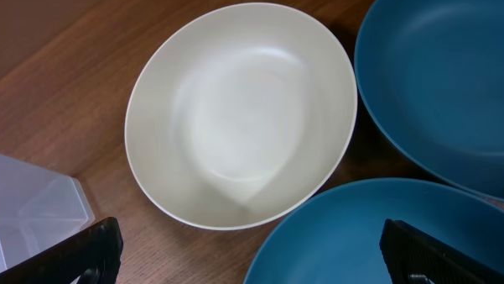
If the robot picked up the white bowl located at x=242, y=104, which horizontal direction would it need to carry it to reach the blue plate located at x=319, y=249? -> right
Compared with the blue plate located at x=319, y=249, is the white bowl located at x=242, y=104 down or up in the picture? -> up
